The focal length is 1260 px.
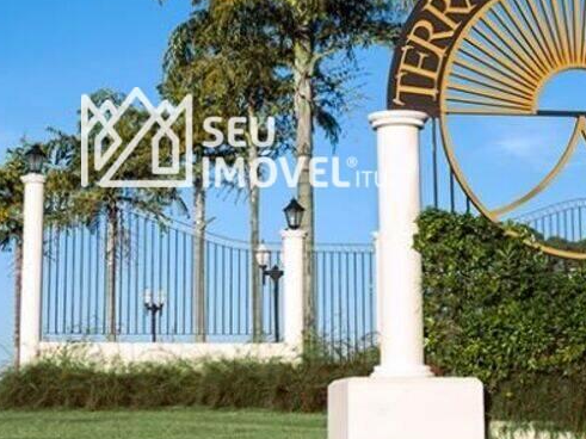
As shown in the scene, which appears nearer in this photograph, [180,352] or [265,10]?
[180,352]

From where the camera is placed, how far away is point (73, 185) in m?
27.7

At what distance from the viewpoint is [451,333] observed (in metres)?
9.78

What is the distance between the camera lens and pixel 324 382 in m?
18.3

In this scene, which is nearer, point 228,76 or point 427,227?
point 427,227

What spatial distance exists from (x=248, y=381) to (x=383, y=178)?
8.94m

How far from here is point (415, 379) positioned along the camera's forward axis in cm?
939

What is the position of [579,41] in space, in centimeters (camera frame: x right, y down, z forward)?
(237, -148, 1045)

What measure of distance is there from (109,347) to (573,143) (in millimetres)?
9713

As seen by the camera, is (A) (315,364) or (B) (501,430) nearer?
(B) (501,430)

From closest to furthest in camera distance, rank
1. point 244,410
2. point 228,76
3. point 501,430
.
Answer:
point 501,430
point 244,410
point 228,76

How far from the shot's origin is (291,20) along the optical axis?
988 inches

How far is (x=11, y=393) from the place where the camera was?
58.0ft

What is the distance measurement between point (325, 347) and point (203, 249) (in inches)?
96.9

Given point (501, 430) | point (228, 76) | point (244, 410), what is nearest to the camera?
point (501, 430)

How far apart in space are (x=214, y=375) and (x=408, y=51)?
9.09 meters

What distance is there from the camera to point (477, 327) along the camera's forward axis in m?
9.67

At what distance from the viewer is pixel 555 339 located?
379 inches

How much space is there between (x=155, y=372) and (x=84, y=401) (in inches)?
44.5

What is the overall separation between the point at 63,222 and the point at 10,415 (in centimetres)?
361

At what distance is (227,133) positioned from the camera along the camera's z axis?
2620 centimetres

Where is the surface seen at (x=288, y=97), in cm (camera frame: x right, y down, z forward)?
(-10, -258, 2640)

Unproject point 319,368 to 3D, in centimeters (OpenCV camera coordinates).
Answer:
(37, 215, 1850)
